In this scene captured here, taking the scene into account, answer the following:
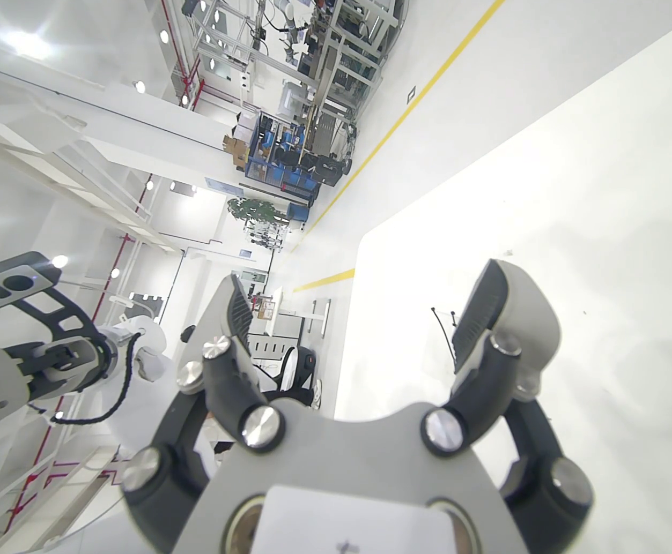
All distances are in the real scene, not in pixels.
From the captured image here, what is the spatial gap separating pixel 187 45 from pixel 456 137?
6.76m

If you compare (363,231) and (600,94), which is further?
(363,231)

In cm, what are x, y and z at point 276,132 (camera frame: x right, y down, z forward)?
(-115.7, -289.0, 461.0)

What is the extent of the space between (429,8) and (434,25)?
362 millimetres

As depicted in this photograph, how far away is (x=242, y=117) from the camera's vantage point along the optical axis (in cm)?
484.5

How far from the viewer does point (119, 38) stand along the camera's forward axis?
4.37 meters

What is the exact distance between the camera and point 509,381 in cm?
6.4

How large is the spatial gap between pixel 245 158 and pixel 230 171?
561 mm

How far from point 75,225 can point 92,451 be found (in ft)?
16.67

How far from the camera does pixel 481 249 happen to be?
339mm

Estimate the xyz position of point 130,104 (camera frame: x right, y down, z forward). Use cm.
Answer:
(-376.4, -320.2, 449.6)

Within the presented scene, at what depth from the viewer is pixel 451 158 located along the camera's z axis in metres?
1.41

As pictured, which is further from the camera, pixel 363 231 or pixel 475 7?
pixel 363 231

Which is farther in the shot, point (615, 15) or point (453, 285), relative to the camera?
point (615, 15)

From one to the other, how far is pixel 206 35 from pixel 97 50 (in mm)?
2429

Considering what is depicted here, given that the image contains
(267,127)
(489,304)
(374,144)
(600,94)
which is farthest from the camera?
(267,127)

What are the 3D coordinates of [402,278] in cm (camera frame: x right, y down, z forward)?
(15.2, 0.1, 52.7)

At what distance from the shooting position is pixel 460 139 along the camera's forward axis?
4.468 feet

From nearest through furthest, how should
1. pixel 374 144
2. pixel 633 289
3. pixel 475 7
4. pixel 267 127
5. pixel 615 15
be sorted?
1. pixel 633 289
2. pixel 615 15
3. pixel 475 7
4. pixel 374 144
5. pixel 267 127

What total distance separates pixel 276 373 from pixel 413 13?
4900 mm

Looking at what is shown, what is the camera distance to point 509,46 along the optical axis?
1.12 metres

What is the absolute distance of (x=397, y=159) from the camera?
210.8 centimetres

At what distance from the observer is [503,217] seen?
1.033 ft
